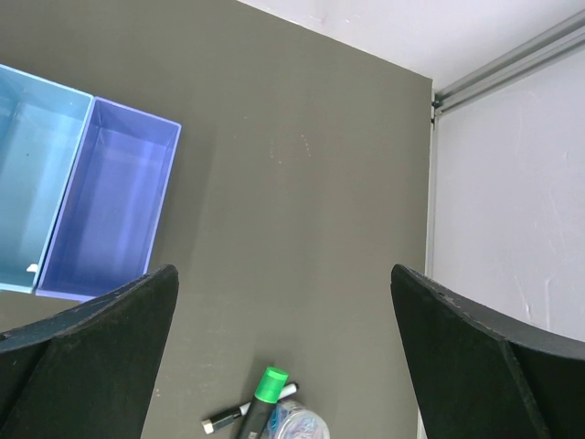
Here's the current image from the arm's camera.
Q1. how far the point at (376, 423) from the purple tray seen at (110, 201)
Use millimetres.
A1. My estimate is 416 millimetres.

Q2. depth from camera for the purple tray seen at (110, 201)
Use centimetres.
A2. Depth: 36.0 centimetres.

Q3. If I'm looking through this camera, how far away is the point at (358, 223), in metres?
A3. 0.480 metres from the camera.

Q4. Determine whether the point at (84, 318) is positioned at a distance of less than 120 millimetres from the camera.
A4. yes

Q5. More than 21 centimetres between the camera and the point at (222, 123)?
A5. yes

